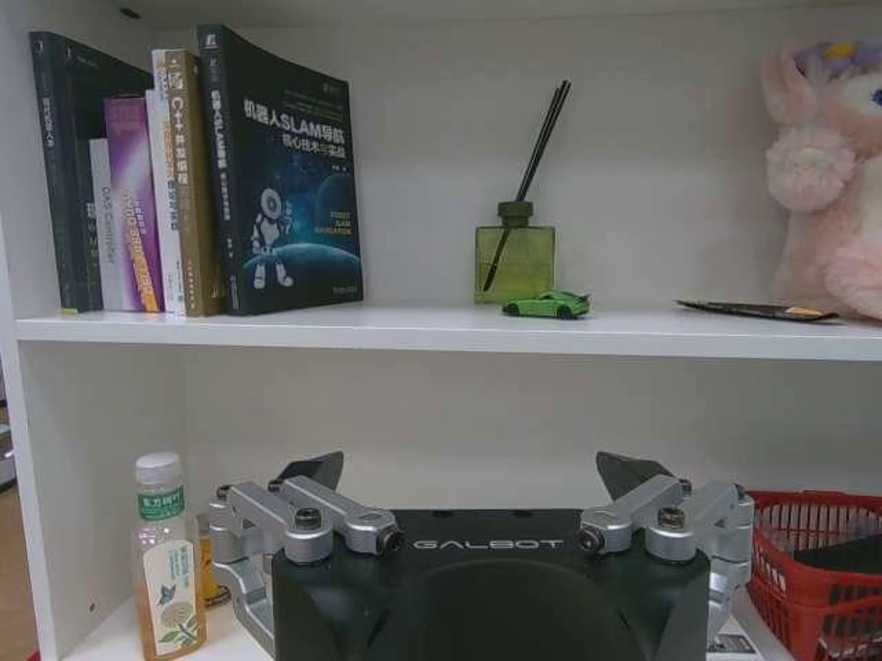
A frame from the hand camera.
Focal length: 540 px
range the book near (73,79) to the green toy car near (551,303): 49.4 centimetres
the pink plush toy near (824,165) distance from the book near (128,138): 62.2 centimetres
